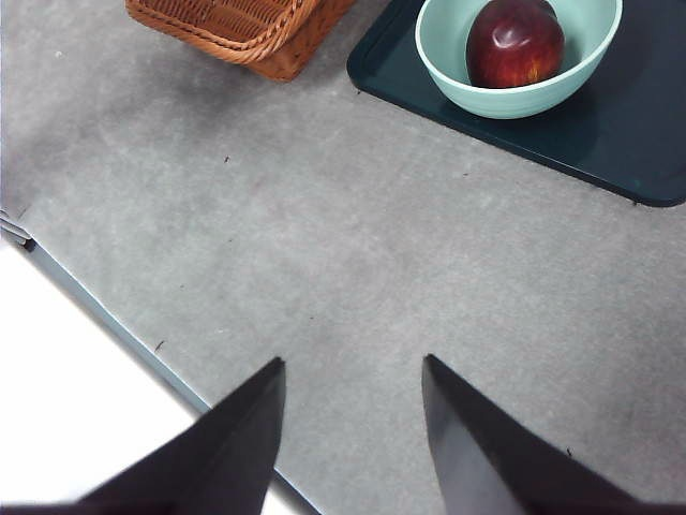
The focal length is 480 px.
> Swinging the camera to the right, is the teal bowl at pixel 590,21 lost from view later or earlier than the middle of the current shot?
later
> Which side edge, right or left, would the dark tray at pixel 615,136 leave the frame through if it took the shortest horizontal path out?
right
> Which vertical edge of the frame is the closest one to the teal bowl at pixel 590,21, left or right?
right
